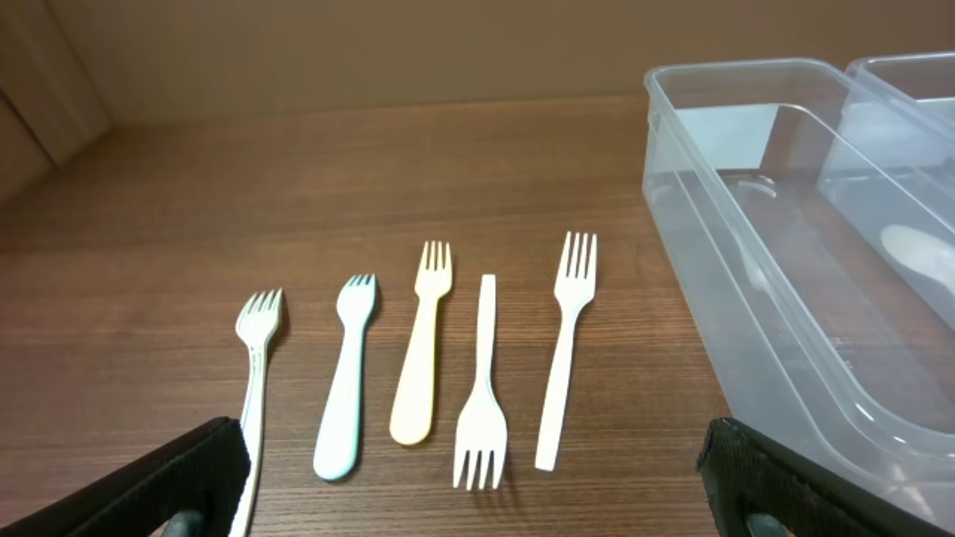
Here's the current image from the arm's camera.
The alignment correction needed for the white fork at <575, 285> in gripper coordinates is 0.068 m to the right and 0.086 m down.
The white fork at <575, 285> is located 0.251 m from the end effector's fingertips.
